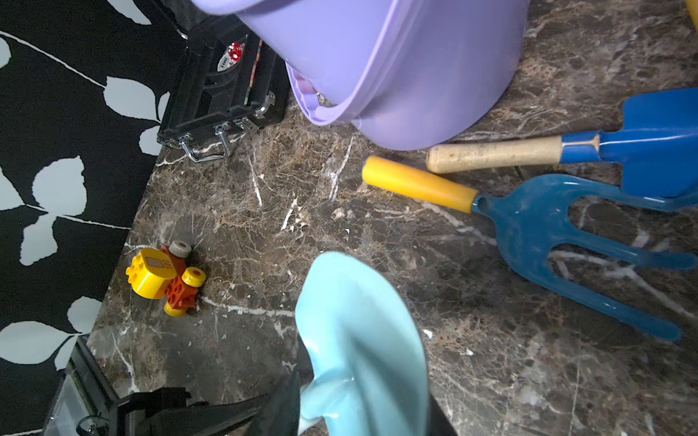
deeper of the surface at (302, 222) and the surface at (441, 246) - The surface at (302, 222)
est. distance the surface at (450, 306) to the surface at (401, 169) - 0.111 meters
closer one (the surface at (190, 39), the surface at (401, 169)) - The surface at (401, 169)
